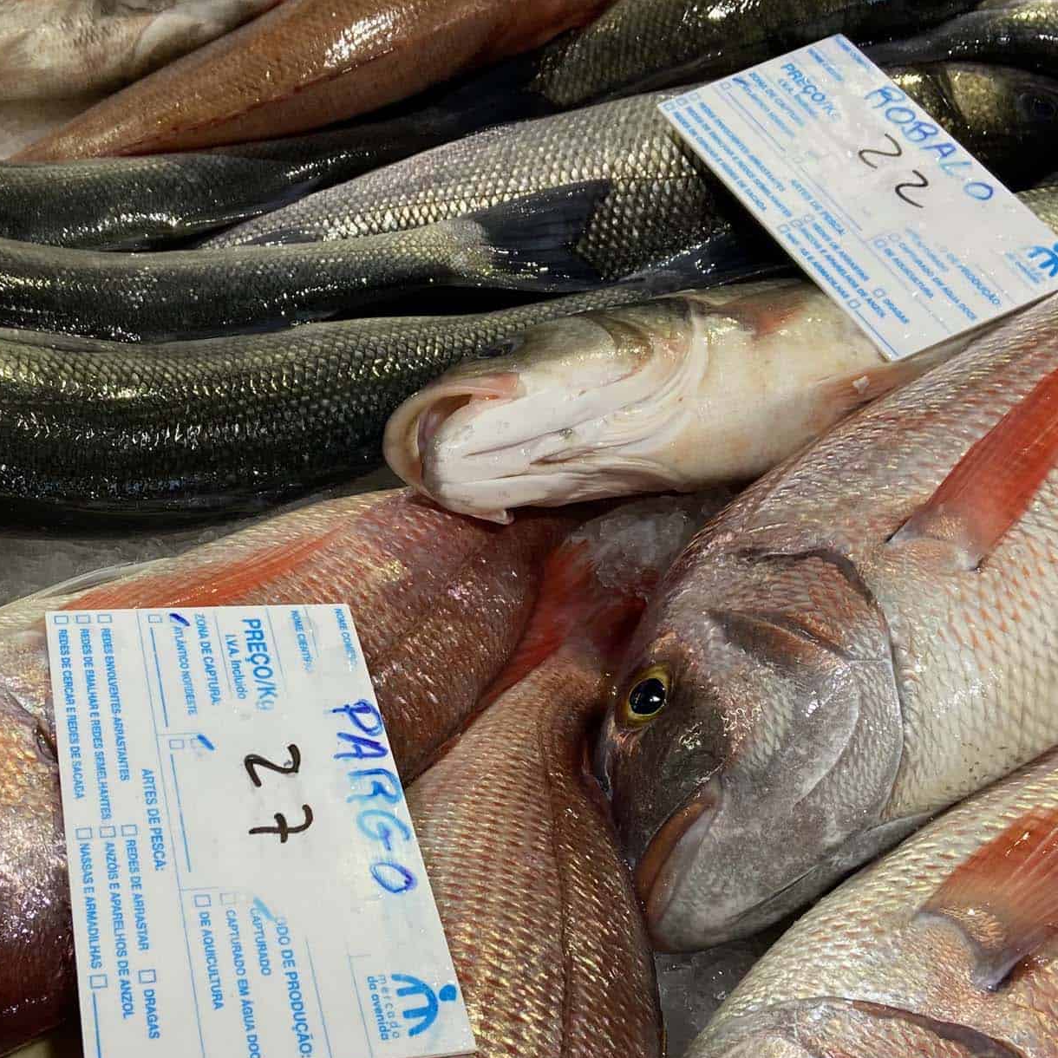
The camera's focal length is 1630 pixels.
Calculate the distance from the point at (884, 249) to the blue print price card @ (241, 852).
0.317 m
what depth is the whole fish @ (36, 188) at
0.698 m
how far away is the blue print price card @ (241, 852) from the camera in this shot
0.436 m
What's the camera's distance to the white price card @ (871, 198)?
0.602 m
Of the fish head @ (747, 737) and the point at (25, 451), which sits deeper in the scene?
The point at (25, 451)
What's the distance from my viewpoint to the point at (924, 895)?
0.442 m
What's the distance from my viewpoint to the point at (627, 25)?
0.743 m
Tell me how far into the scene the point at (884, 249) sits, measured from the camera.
0.585 m
